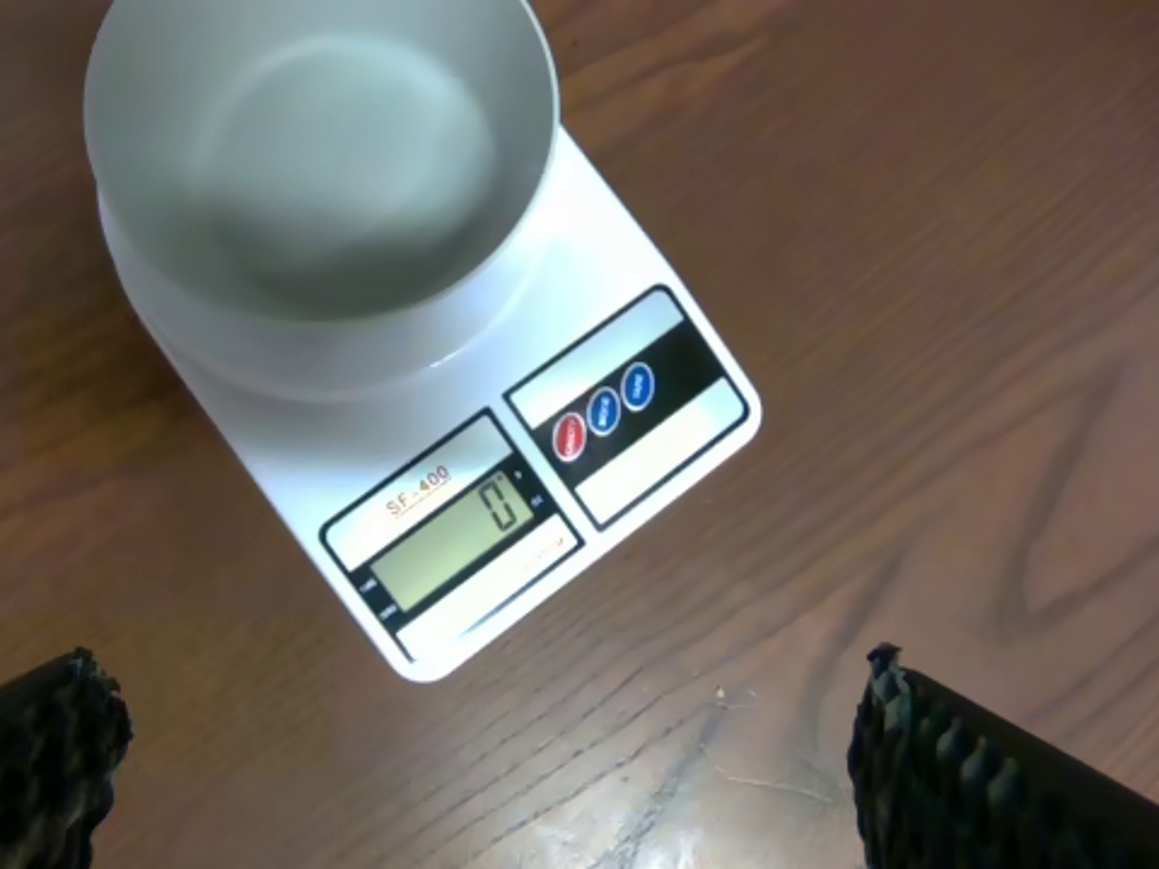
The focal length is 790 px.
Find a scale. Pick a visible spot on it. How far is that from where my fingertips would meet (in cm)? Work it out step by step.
Where the fingertips would meet: at (486, 712), depth ≈ 9.5 cm
Scale: at (464, 471), depth ≈ 25.1 cm
Forward = object depth − fingertip depth = 25.1 − 9.5 = 15.6 cm
Right of the fingertips ≈ -0.9 cm
Down from the fingertips ≈ -2.2 cm
Distance = √(forward² + right² + down²) = √(15.6² + (-0.9)² + (-2.2)²) = 15.8 cm
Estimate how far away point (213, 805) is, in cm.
25.0
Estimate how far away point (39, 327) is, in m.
0.267
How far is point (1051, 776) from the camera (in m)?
0.069
